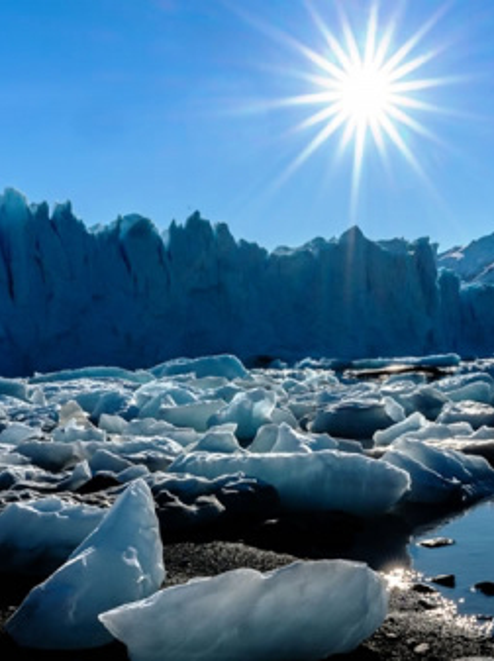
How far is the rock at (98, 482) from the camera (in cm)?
538.3
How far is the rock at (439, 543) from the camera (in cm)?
446.5
